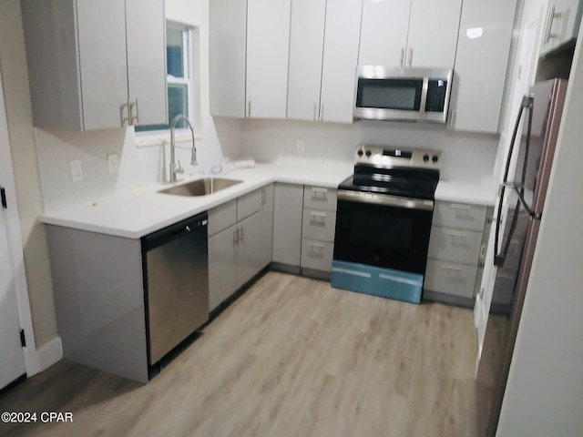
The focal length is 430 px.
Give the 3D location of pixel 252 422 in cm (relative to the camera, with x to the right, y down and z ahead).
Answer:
(-19, 101, 213)

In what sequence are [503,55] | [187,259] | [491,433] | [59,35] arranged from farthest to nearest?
[503,55], [187,259], [59,35], [491,433]

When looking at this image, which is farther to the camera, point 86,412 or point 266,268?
point 266,268

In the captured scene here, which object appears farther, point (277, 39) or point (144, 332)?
point (277, 39)

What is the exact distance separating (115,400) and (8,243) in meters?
0.97

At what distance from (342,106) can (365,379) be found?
7.22ft

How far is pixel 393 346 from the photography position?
286 cm

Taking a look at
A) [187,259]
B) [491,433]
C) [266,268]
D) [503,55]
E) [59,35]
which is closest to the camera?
[491,433]

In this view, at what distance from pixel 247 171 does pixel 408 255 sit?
159cm

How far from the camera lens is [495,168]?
351 centimetres

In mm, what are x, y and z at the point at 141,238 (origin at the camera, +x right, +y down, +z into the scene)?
(-762, 100, 2193)

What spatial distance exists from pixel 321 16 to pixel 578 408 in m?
3.18

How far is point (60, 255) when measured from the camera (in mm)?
2373

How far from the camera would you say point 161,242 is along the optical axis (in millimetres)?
2322

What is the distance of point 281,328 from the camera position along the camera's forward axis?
3010mm

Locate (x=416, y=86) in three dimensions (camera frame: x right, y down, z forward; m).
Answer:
(0.97, -1.02, 3.36)

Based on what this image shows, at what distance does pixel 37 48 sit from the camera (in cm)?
212

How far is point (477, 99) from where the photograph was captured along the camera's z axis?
3.29m

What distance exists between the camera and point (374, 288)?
3.56 meters

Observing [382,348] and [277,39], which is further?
[277,39]

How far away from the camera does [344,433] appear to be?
2082mm

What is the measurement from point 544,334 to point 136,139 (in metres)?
2.63

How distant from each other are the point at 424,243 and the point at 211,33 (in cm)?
247
